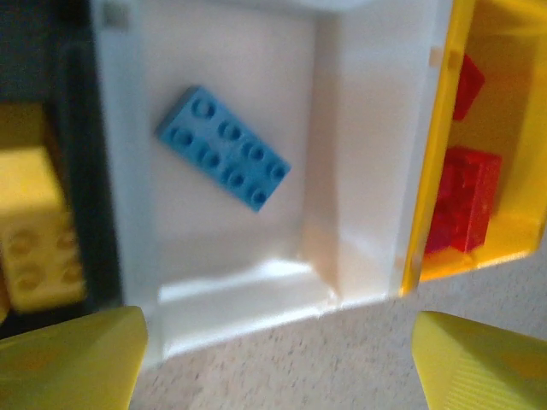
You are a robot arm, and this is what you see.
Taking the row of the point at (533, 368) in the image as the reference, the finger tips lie above it.
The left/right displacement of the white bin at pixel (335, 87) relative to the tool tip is 29 mm to the right.
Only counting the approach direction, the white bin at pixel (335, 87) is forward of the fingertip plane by 116 mm.
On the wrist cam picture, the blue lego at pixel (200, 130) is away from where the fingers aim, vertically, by 34 mm up.
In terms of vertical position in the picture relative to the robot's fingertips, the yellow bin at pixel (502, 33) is further up.
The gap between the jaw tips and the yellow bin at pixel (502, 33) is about 221 mm.
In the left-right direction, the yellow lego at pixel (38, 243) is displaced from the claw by 100 mm to the left.
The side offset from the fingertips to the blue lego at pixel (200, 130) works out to 36 mm to the left.
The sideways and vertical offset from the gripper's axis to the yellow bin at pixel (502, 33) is 134 mm to the right and 74 mm up.
